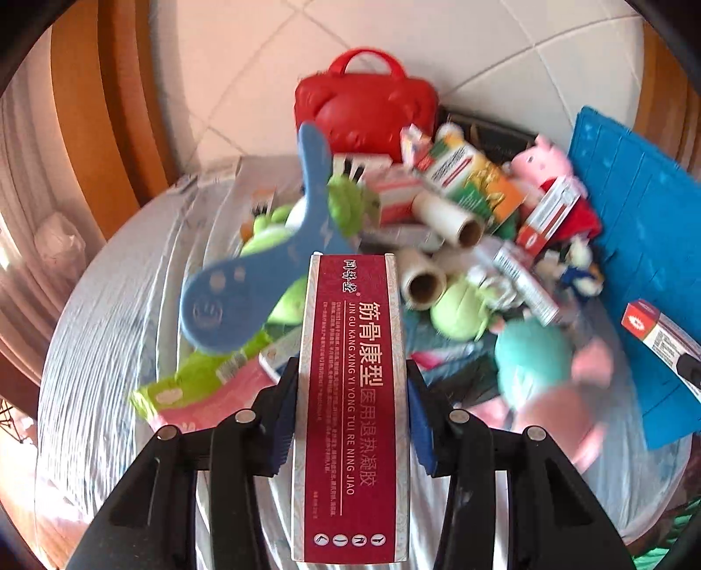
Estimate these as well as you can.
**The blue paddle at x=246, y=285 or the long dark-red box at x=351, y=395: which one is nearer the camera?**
It's the long dark-red box.

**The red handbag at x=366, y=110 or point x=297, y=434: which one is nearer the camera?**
It's point x=297, y=434.

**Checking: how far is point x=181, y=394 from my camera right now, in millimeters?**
Around 204 mm.

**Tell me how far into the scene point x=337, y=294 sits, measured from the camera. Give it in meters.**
Estimated at 0.121 m.

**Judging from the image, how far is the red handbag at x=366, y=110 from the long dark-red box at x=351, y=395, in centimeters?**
Best guess: 50.3 cm.

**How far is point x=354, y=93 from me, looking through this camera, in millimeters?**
The depth is 399 mm.

